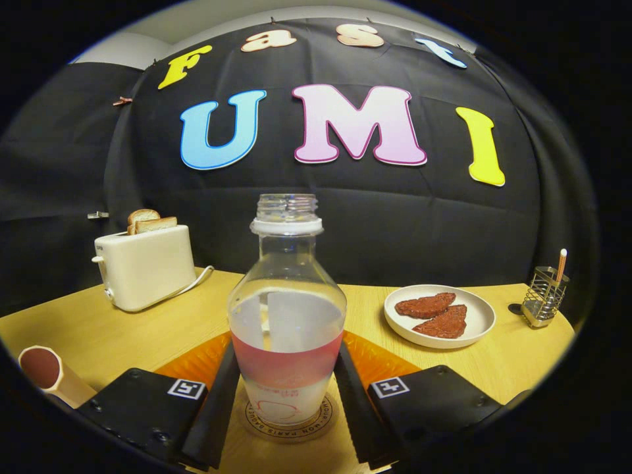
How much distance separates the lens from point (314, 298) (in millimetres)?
91

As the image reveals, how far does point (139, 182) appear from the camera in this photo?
0.67 metres

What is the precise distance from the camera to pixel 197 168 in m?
0.60

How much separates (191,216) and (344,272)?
527mm

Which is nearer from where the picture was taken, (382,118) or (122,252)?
(122,252)

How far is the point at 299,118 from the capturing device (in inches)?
20.52

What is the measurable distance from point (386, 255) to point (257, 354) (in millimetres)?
493

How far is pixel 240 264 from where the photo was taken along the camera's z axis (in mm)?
614

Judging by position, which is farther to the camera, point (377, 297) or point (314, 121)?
point (314, 121)

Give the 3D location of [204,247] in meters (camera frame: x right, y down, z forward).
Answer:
(-0.360, 0.036, 0.634)

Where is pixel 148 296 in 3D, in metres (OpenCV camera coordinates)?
(-0.329, 0.134, 0.318)

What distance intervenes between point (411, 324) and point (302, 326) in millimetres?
297

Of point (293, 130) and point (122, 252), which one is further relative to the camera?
point (293, 130)

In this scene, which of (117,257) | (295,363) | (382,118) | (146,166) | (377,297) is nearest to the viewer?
(295,363)

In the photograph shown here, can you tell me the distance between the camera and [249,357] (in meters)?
0.09

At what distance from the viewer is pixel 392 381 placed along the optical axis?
0.220ft

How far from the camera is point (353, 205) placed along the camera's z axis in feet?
1.74

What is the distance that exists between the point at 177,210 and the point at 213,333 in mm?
566

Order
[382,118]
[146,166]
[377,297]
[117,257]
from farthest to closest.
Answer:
[146,166]
[382,118]
[377,297]
[117,257]

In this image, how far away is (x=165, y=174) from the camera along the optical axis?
2.065 feet

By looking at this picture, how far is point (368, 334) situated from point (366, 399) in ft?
0.84

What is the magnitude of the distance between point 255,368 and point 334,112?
63.4 centimetres

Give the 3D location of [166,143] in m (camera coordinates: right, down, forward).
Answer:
(-0.563, -0.433, 0.613)
